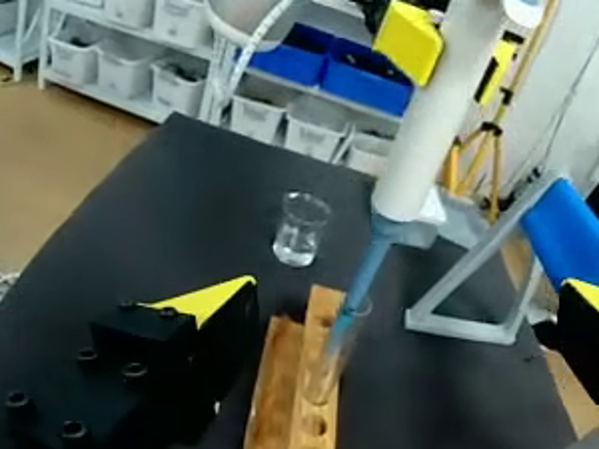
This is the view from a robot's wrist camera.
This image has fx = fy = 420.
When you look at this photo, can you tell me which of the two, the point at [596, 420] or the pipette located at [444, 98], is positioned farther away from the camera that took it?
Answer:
the point at [596, 420]
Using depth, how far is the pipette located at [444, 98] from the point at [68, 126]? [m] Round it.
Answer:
around 2.3 meters
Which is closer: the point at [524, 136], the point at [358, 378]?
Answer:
the point at [358, 378]
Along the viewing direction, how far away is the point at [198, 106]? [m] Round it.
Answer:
around 2.1 meters
